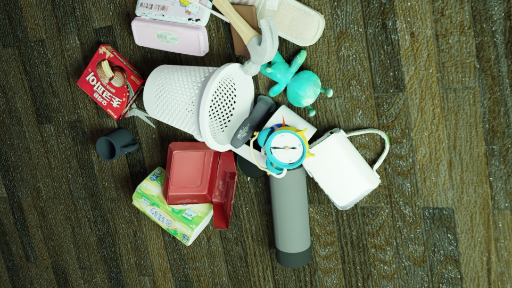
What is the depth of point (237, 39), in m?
1.056
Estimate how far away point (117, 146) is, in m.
1.290
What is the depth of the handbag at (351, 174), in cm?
104.4
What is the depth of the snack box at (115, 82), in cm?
129.2
